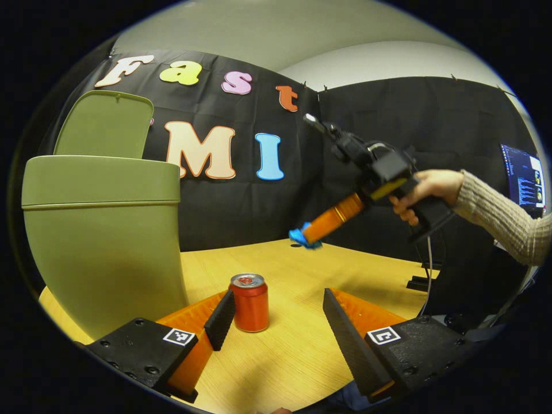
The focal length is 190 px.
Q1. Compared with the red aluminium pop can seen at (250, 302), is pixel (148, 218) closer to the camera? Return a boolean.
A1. true

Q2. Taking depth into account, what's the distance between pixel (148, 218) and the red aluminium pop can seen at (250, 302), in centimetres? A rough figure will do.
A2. ~16 cm

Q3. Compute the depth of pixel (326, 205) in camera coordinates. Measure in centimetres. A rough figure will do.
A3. ~107 cm

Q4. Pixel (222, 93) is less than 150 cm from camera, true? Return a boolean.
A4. true

